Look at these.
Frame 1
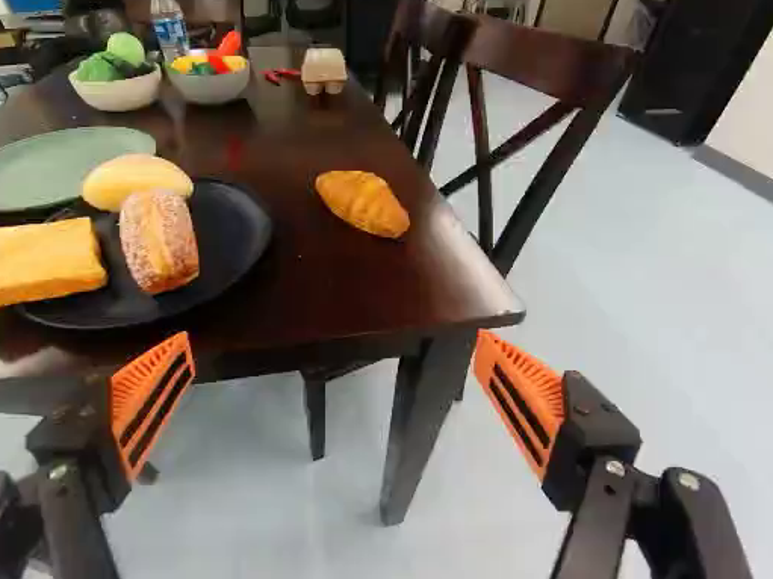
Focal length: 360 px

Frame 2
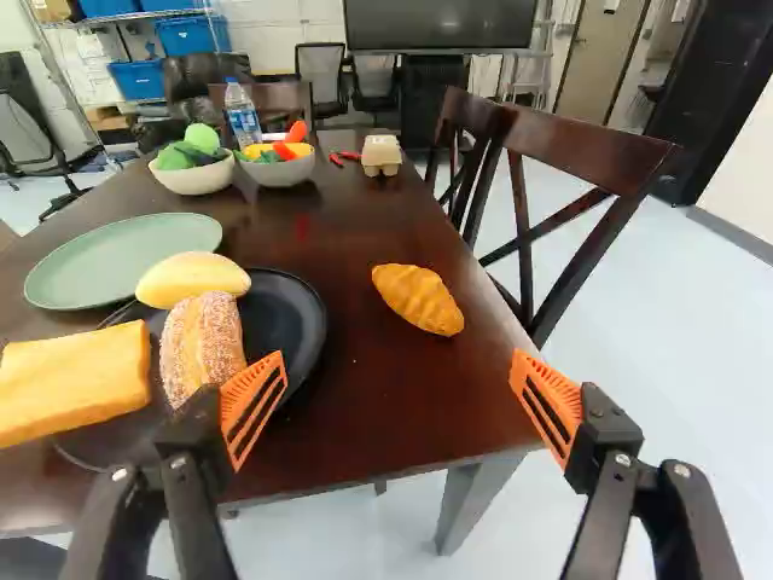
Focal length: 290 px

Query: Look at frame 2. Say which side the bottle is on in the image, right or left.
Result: left
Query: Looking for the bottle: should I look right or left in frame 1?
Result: left
